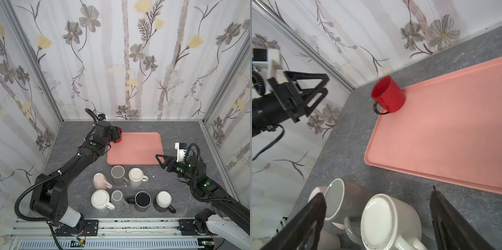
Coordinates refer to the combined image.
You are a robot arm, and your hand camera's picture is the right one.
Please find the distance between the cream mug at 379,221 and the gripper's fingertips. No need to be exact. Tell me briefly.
Measured at the fingertips, my distance to the cream mug at 379,221 is 180 mm.
